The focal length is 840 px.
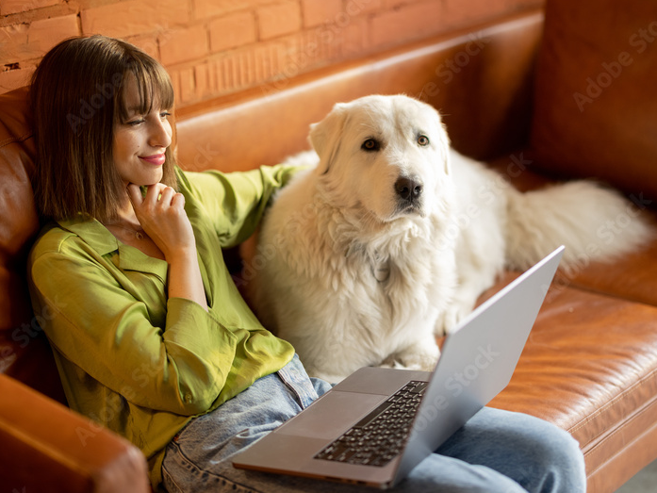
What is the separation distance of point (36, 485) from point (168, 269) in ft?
1.84

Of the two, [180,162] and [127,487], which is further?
[180,162]

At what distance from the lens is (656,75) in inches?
99.3

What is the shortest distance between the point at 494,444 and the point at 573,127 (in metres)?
1.52

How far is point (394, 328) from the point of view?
1922 mm

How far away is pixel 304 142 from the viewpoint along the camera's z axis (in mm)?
2427

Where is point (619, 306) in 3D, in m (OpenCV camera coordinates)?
(0.76, 0.16, 2.17)

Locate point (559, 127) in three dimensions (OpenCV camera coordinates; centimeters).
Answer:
(77, -40, 277)

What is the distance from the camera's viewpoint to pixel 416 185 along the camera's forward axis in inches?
68.3

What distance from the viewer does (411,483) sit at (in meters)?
1.33

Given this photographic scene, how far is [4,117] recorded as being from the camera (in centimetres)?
161

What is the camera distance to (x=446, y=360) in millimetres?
1210

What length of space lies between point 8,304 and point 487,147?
1.90 meters

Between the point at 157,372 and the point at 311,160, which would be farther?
the point at 311,160

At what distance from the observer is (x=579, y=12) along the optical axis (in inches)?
106

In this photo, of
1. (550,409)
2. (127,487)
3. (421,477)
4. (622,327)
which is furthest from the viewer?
(622,327)

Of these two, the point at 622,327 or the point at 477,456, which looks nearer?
the point at 477,456

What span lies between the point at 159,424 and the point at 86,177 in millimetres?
464

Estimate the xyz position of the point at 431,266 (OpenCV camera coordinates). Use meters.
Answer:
(0.24, 0.05, 1.95)

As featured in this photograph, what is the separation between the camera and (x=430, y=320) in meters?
1.99

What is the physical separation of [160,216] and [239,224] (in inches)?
15.7

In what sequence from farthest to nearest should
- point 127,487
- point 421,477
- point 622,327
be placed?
point 622,327, point 421,477, point 127,487

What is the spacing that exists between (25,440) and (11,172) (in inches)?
23.3
